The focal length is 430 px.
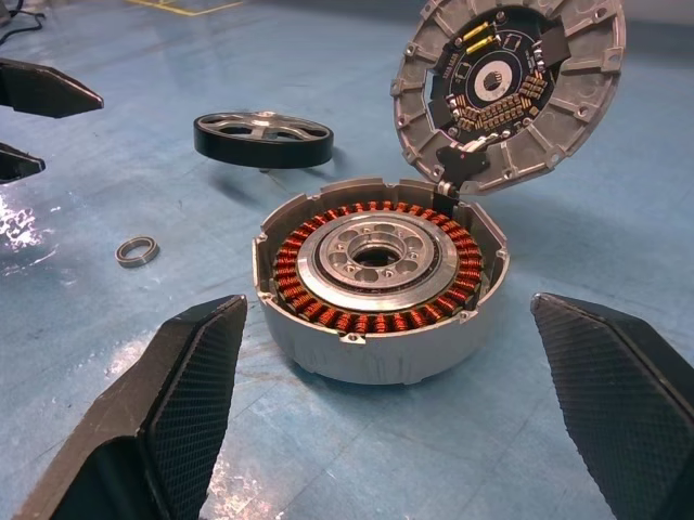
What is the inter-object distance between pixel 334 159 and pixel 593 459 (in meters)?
0.239

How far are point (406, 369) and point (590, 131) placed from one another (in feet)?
0.345

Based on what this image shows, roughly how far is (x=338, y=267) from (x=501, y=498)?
0.092 m

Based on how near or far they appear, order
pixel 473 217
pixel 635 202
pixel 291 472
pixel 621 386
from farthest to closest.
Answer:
pixel 635 202 → pixel 473 217 → pixel 291 472 → pixel 621 386

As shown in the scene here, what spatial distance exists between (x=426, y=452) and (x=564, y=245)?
130 millimetres

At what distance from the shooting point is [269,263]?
0.174 meters

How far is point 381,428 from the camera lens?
0.475 ft

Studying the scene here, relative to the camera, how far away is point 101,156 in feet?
1.052

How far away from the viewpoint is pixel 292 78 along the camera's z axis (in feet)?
1.364

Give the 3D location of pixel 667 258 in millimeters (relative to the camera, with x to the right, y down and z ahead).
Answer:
(152, -2, 198)

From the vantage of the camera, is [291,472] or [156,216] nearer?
[291,472]

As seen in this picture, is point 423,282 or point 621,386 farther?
point 423,282

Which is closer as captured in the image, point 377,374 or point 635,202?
point 377,374

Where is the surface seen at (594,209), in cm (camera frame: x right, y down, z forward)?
(13.6, -2.8, 22.9)

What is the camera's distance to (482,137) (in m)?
0.174

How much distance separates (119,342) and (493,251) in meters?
0.159

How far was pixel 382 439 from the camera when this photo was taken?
0.467 feet

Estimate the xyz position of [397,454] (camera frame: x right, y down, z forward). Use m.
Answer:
(0.018, 0.062, 0.138)

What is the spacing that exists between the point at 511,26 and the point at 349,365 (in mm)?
141

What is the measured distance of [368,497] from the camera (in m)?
0.129

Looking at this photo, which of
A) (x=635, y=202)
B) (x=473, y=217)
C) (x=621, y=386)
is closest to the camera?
(x=621, y=386)

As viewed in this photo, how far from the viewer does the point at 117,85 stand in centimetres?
45.2

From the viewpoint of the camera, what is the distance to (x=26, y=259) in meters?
0.231
